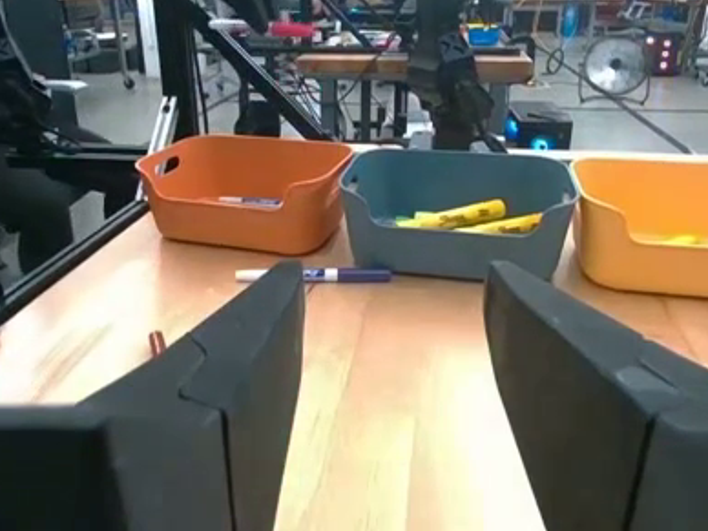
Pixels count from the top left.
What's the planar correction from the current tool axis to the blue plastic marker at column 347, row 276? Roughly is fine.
left: 0.01 meters; down: 0.19 meters
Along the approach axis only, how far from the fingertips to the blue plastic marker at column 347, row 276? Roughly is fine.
0.37 meters
